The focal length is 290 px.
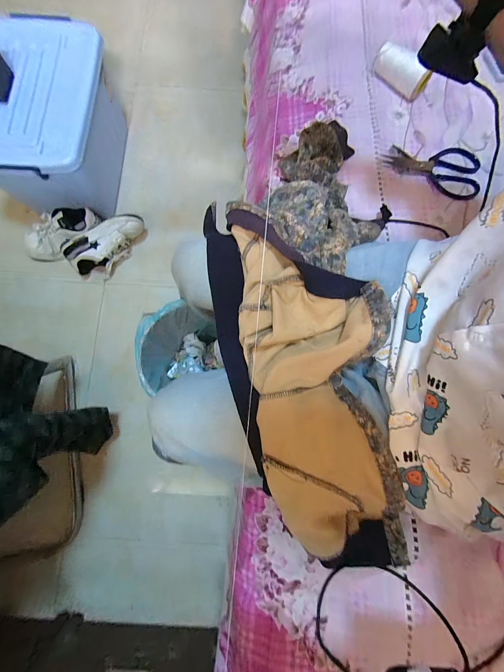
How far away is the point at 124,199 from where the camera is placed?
1022mm

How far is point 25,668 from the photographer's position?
643 mm

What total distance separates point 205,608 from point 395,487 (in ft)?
2.537

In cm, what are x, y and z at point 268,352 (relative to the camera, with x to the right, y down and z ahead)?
(2.2, 2.2, 37.3)

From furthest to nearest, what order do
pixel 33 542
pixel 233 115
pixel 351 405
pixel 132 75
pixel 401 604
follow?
pixel 132 75 > pixel 233 115 > pixel 33 542 > pixel 401 604 > pixel 351 405

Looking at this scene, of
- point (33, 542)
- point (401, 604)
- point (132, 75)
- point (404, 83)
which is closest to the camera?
point (401, 604)

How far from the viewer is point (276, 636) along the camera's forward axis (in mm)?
412

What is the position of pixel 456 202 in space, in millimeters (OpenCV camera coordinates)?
(390, -254, 546)

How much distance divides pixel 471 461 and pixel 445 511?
0.358 feet

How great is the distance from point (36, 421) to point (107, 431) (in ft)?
0.962

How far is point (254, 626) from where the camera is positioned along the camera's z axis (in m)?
0.422

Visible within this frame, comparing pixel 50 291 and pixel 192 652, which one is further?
pixel 50 291

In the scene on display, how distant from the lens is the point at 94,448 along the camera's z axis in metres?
0.729

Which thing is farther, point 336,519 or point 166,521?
point 166,521

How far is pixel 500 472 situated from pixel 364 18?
90.3 cm

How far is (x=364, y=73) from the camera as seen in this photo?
60.0 cm

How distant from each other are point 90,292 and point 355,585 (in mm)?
1006

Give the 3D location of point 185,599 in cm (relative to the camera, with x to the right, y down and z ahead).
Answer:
(-18.2, 72.5, 78.9)

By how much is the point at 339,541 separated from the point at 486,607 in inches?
9.05

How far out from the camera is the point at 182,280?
1.415 ft

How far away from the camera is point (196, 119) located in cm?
106.8

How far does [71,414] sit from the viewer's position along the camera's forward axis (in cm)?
63.1

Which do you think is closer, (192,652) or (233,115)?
(192,652)
